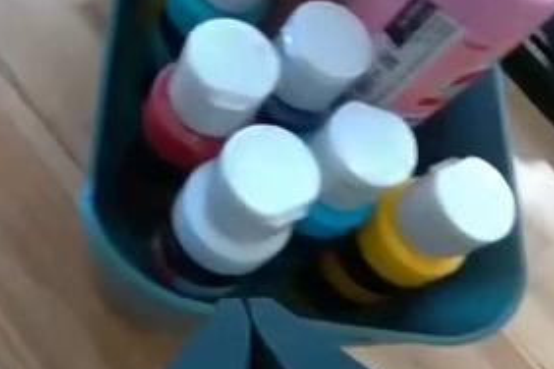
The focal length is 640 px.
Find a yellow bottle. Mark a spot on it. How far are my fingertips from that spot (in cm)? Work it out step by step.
Where the fingertips would meet: at (257, 319), depth ≈ 10.9 cm
Yellow bottle: at (446, 212), depth ≈ 17.6 cm
Ahead = object depth - fingertip depth = 17.6 - 10.9 = 6.7 cm
Right of the fingertips ≈ 5.9 cm
Down from the fingertips ≈ -1.8 cm
Total distance = sqrt(ahead^2 + right^2 + down^2) = sqrt(6.7^2 + 5.9^2 + (-1.8)^2) = 9.1 cm
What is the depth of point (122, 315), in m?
0.24
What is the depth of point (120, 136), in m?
0.21
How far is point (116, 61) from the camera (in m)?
0.23
